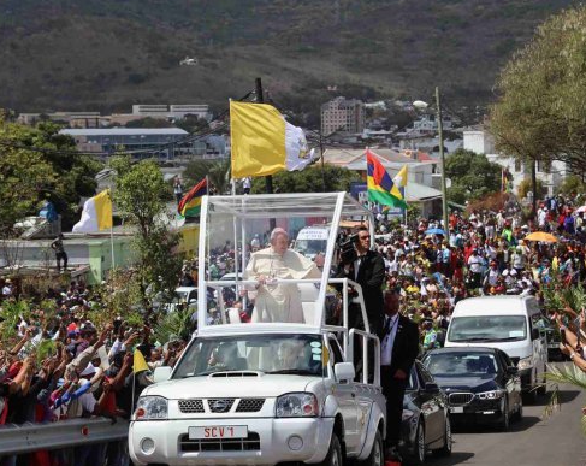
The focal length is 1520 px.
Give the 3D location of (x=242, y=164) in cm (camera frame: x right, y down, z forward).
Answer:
(-87, -118, 2599)

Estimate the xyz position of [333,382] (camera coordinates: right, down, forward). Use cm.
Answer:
(39, 143, 1456)

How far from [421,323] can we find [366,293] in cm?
1971

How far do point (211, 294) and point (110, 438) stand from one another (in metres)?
2.20

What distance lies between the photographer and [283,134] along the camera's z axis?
26.6 metres

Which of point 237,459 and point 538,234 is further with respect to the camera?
point 538,234

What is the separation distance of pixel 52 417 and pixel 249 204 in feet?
11.3

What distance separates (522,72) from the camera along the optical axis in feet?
144

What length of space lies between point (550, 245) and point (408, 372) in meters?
32.7

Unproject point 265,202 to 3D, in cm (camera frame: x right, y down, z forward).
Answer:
(-32, -35, 1764)

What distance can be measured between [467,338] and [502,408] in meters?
6.71

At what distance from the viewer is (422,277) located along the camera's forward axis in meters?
45.6

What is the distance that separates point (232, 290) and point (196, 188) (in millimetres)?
19896

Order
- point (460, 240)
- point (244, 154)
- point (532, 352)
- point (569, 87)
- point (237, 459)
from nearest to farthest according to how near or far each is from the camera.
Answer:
point (237, 459)
point (244, 154)
point (532, 352)
point (569, 87)
point (460, 240)

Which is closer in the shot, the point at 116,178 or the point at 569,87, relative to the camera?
the point at 569,87

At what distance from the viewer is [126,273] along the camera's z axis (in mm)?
45411

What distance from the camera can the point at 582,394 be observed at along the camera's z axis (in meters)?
33.8

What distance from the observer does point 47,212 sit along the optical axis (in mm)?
61385

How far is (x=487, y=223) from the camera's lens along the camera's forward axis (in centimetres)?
6353

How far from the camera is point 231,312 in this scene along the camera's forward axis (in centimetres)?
1645

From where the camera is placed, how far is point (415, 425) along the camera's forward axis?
19.2m

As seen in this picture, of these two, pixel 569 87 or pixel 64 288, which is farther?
pixel 64 288

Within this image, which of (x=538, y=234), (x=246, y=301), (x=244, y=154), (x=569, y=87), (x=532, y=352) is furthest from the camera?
(x=538, y=234)
